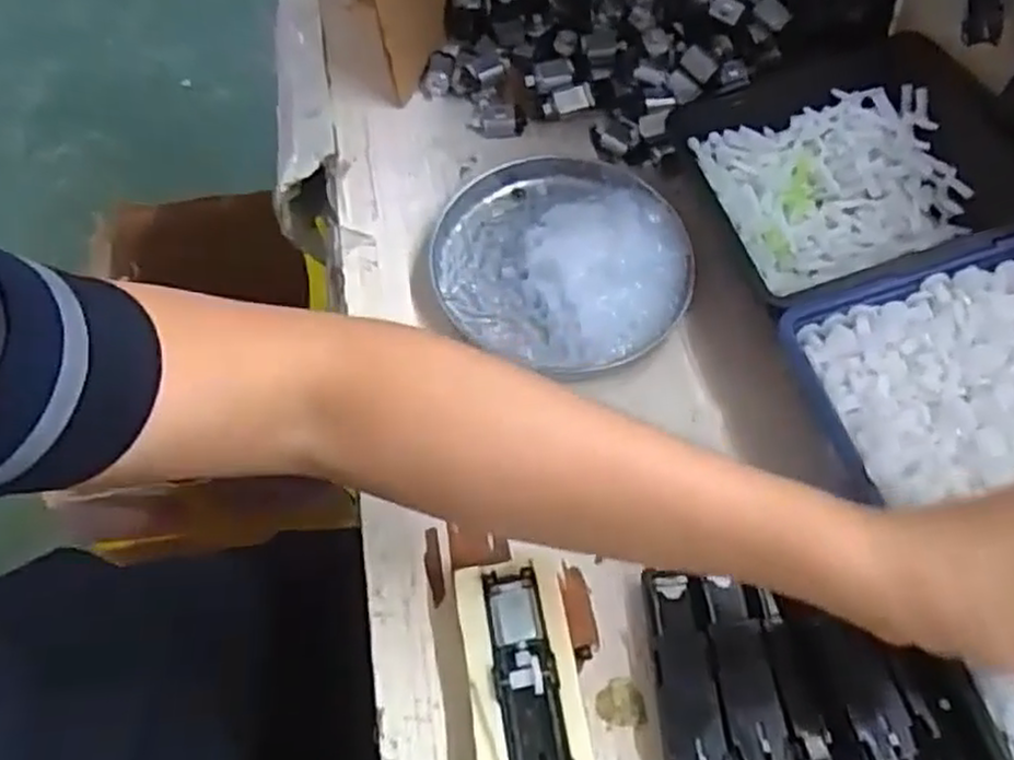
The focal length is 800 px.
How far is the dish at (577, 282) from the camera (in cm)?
45.3
